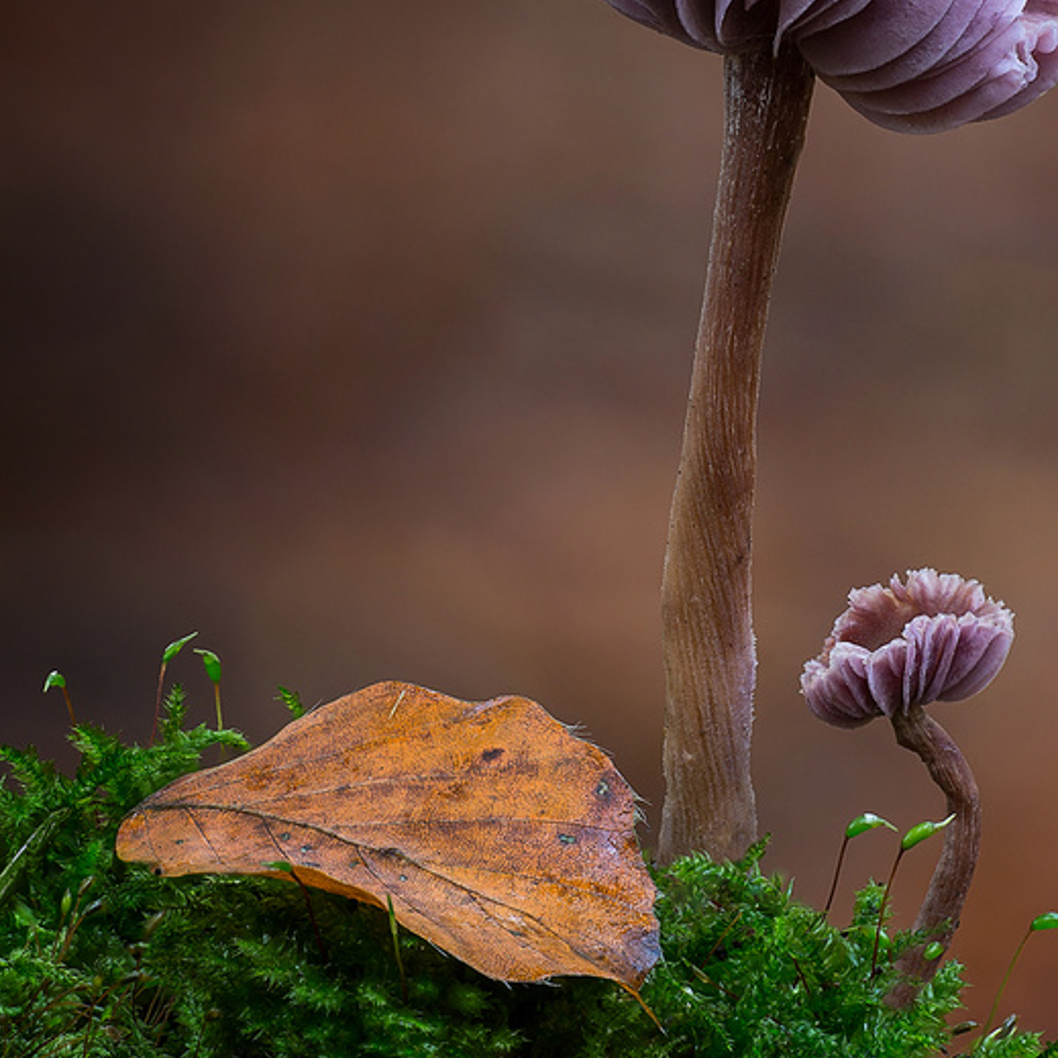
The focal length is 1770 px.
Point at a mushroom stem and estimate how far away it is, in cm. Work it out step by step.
Location: (726, 467)
Opposite edges: (694, 851), (759, 51)
Size in pixels = sqrt((759 - 694)^2 + (851 - 51)^2) = 803 px
True size: about 6.3 cm
Distance = focal length * true size / size in pixels = 1770 * 6.3 / 803 = 13.9 cm
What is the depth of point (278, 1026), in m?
0.099
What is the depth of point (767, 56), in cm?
13.6
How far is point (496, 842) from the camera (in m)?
0.106
